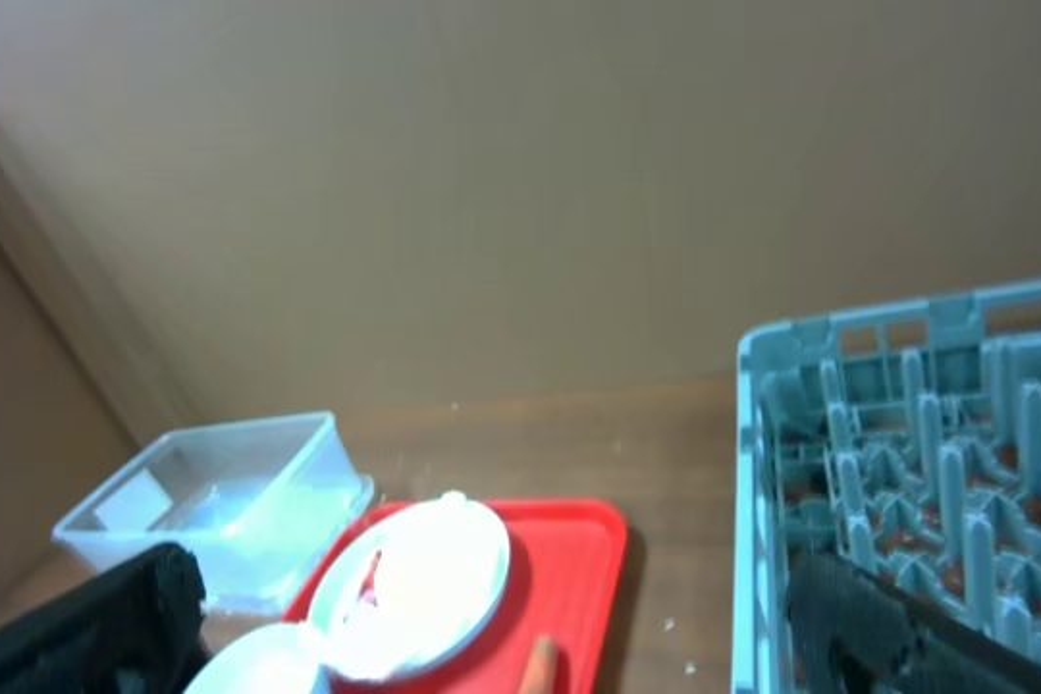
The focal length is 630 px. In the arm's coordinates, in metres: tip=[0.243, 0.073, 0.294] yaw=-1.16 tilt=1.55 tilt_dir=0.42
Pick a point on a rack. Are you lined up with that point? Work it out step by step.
Rack: at (941, 463)
Going straight down, the gripper lands: below the picture
Gap right in the picture ≈ 0.189 m
Gap up in the picture ≈ 0.218 m
Picture right, in the arm's axes = (cos(yaw), sin(yaw)) = (cos(-1.16), sin(-1.16)) = (0.399, -0.917)
Picture up, in the arm's axes = (-sin(yaw), cos(yaw)) = (0.917, 0.399)
Move = gap right · picture right + gap up · picture up = 0.189 · (0.399, -0.917) + 0.218 · (0.917, 0.399) = (0.275, -0.086) m
Target = tip + move = (0.243, 0.073) + (0.275, -0.086) = (0.518, -0.013) m
Length of the move = √(0.275² + (-0.086)²) = 0.288 m
Lined up (within 0.02 m)? 0.288 ≥ 0.02, so no
